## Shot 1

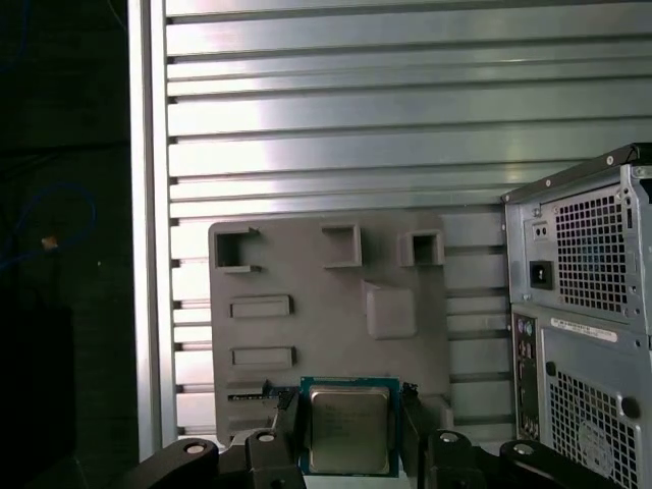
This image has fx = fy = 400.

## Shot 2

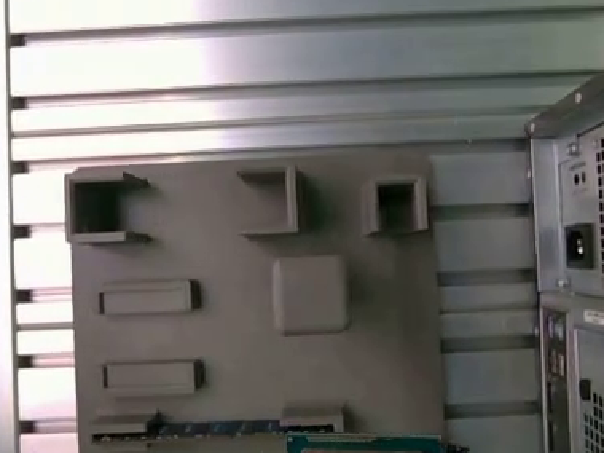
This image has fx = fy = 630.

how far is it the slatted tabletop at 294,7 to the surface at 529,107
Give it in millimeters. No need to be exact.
158
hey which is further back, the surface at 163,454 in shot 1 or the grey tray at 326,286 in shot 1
grey tray at 326,286 in shot 1
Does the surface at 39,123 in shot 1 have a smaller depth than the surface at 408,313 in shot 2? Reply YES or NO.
NO
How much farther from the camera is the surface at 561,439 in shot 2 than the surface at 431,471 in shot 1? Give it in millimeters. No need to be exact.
240
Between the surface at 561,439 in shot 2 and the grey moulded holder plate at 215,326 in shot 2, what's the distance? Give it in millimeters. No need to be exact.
205
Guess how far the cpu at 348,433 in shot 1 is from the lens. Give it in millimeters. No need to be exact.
144
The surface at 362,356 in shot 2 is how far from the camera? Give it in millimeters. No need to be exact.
371
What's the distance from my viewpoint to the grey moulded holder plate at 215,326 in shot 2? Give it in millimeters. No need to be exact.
376
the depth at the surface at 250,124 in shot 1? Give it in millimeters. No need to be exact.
388
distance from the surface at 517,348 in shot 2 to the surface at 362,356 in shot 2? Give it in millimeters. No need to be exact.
94
